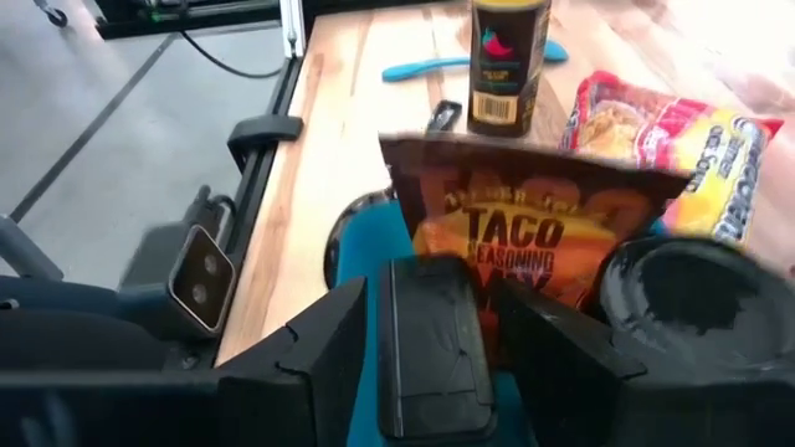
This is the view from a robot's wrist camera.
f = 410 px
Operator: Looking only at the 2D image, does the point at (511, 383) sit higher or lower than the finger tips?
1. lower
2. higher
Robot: 1
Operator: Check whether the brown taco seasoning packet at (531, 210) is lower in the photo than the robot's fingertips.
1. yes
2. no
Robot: 2
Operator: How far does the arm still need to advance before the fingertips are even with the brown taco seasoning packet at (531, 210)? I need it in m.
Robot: 0.018 meters
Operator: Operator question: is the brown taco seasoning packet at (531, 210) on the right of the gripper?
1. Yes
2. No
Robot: 1
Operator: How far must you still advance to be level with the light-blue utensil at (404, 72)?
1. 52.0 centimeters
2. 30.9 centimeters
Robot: 2
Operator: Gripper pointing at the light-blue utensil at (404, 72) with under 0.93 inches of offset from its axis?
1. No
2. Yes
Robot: 1
